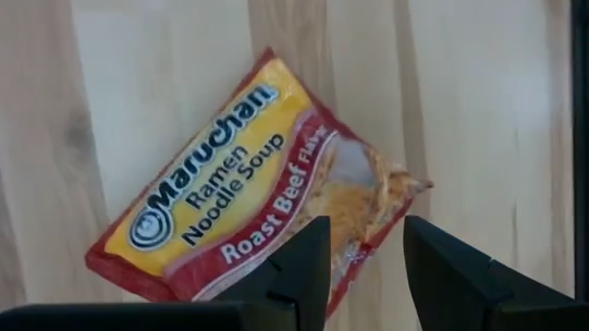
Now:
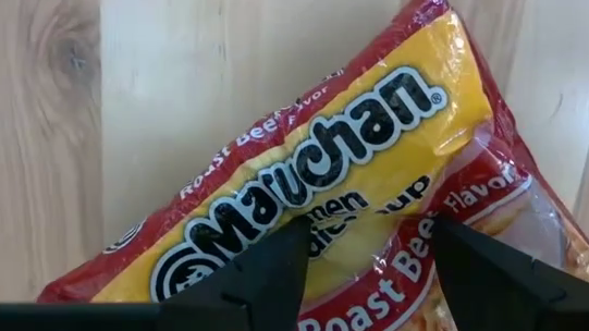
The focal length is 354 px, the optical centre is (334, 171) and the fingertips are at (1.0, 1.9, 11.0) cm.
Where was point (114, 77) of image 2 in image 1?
[101, 143]
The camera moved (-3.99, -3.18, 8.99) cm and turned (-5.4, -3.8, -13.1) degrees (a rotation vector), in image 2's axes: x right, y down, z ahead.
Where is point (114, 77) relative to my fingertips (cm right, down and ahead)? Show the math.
Same point in image 1: (101, 143)
Lens distortion: small, but there's too little parallax to triangulate reliably
Depth ≈ 9.7 cm
Right of the camera = (x - centre x) · depth / focal length = (114 - 334) · 9.7 / 354 = -6.0 cm
Down from the camera = (y - centre y) · depth / focal length = (77 - 171) · 9.7 / 354 = -2.6 cm
Offset = (right, down, depth) - fingertips = (-6.0, -2.6, 9.7) - (1.0, 1.9, 11.0) = (-7.0, -4.5, -1.3) cm
Between the fingers? no
